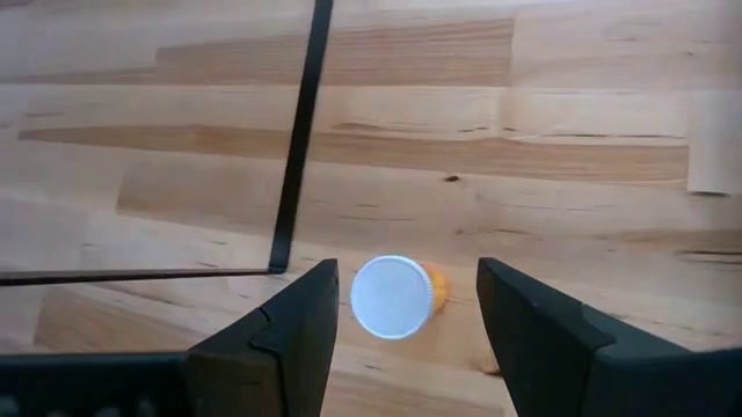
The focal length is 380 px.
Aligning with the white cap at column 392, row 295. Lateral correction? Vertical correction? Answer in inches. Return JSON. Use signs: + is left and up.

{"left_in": 0.3, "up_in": -0.4}

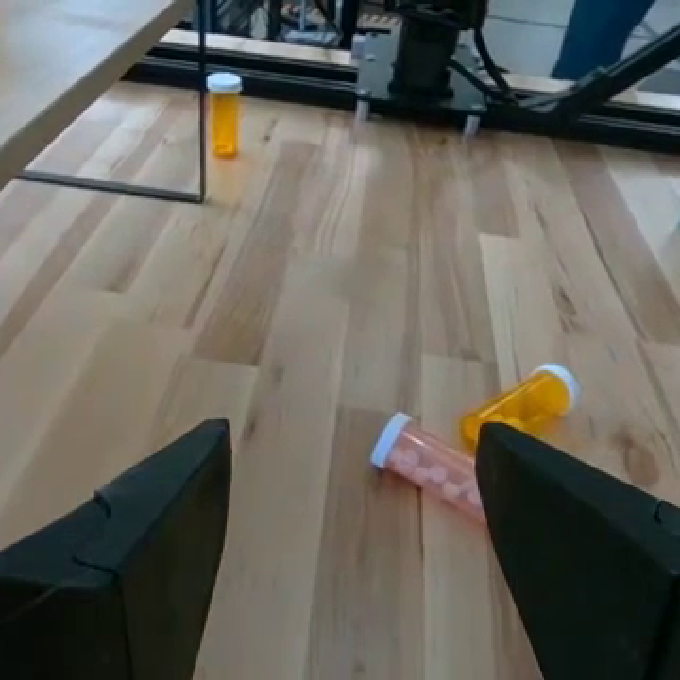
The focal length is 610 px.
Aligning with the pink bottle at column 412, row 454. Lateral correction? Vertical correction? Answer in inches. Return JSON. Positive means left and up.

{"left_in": -1.4, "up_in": -3.4}

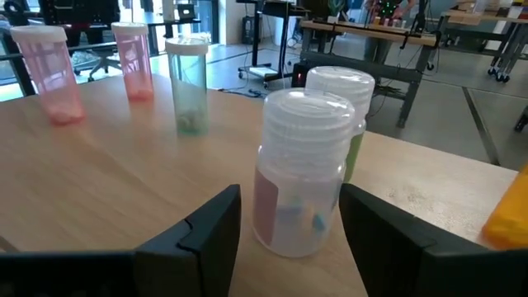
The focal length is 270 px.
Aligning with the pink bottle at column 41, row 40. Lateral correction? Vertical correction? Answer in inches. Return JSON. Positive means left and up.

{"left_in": 5.9, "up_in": 2.4}

